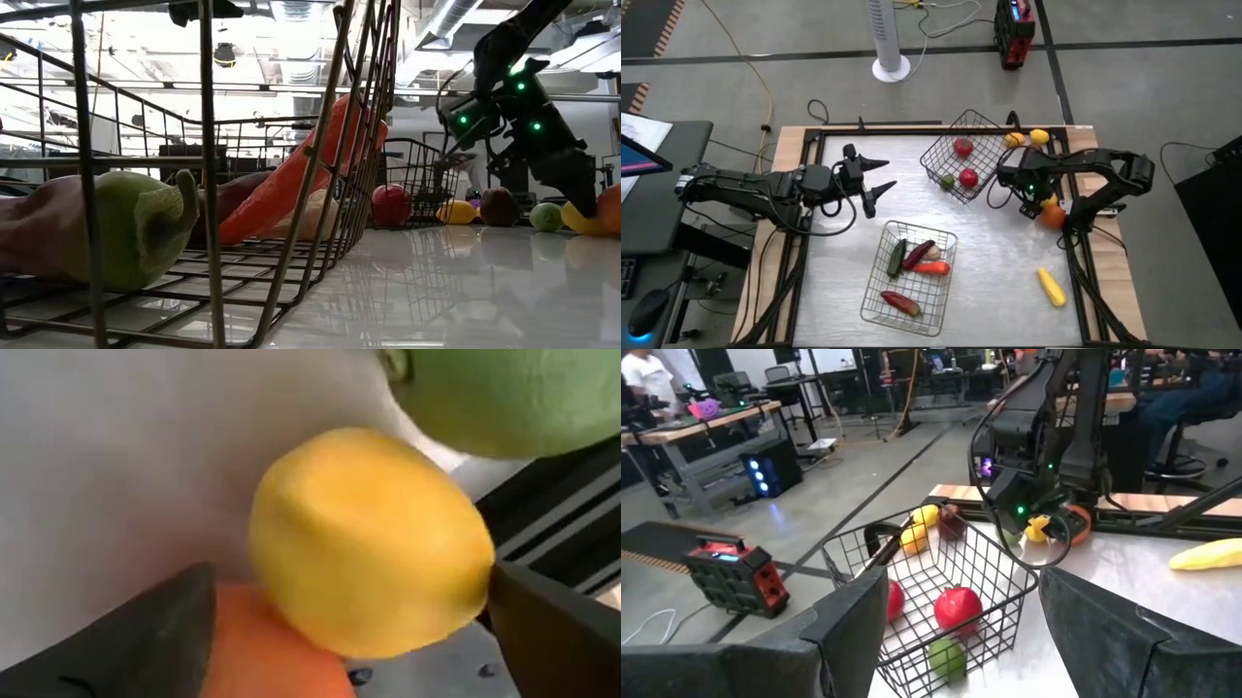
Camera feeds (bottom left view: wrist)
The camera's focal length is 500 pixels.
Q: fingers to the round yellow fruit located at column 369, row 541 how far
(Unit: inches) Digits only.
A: 0.7
